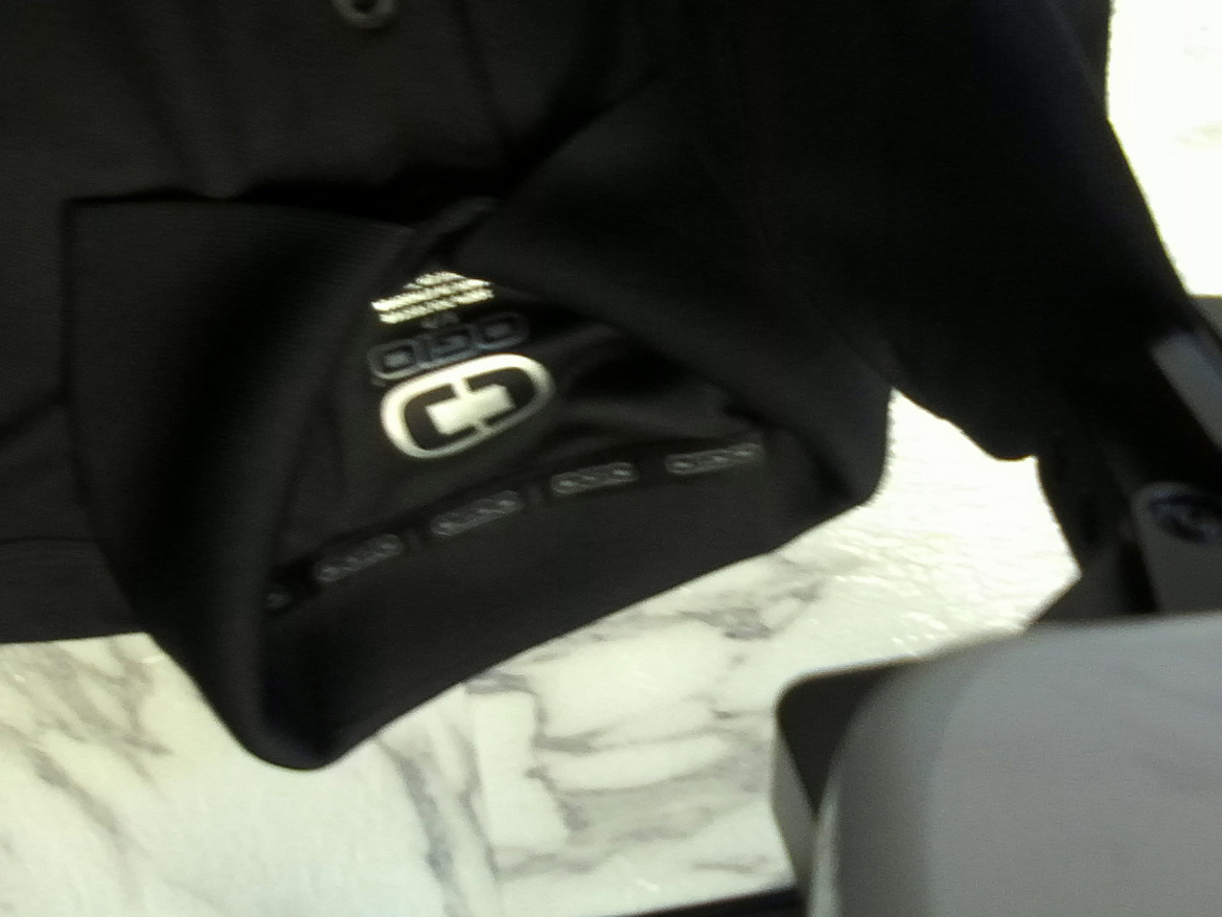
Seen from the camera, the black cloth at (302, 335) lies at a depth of 23.4 cm.
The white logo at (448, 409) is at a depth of 26.4 cm.
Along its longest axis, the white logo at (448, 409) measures 4.0 cm.
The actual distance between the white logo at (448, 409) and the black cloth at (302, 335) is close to 4.2 cm.
